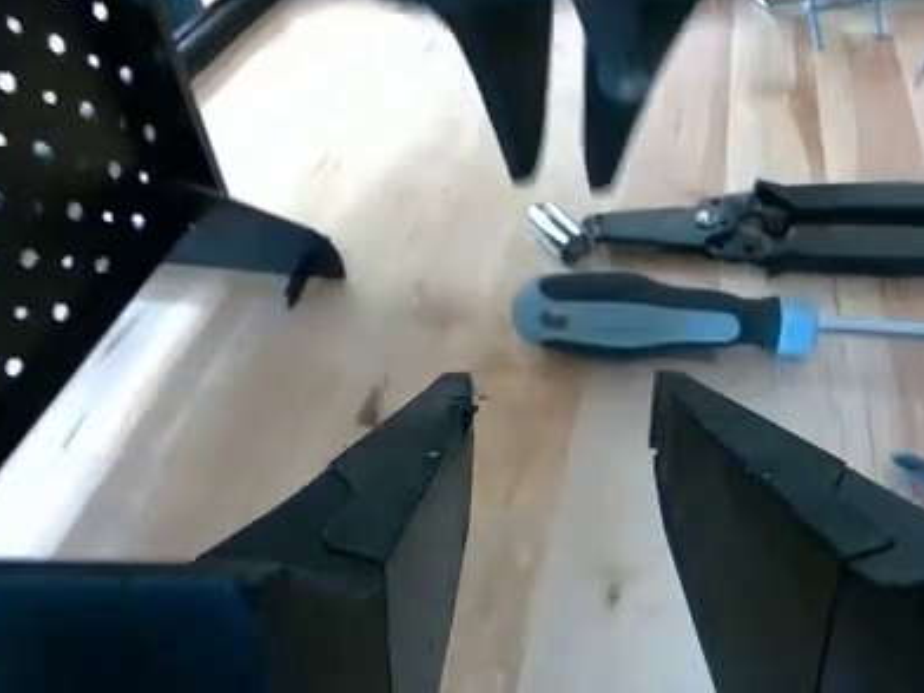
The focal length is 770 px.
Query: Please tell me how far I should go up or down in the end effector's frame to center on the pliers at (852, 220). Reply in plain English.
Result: Shift 1.1 inches down.
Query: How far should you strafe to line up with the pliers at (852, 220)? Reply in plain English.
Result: Estimate: 5.1 inches to the right.
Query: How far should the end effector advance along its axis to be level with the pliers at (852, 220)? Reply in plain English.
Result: Something like 7.8 inches.
